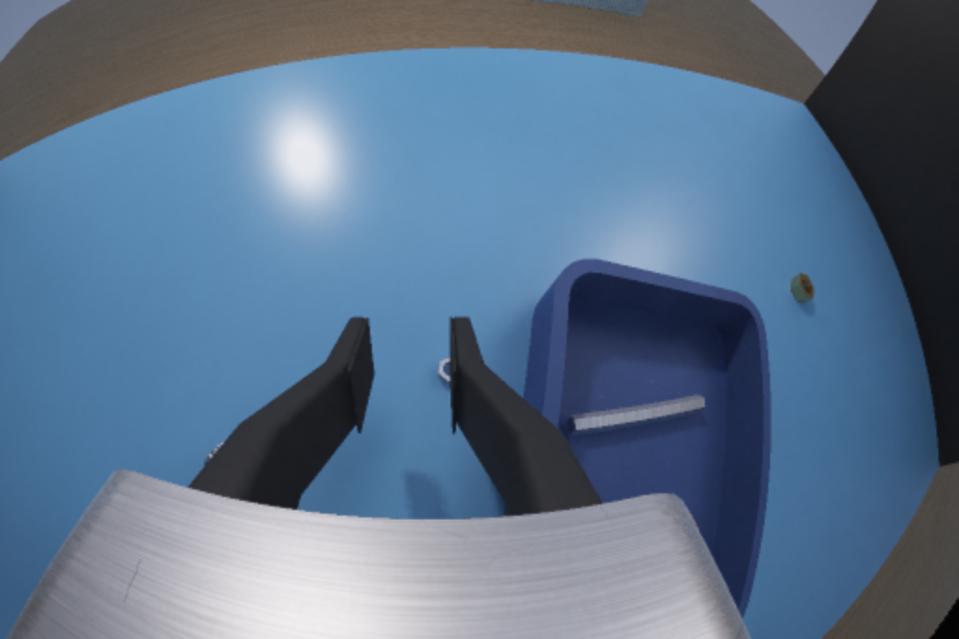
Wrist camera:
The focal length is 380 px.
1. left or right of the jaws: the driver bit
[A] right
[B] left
A
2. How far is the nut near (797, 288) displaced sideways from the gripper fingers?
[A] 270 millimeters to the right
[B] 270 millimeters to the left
A
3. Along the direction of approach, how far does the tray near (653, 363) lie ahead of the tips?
30 millimeters
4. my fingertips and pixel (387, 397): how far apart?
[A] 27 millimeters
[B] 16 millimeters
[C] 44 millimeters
C
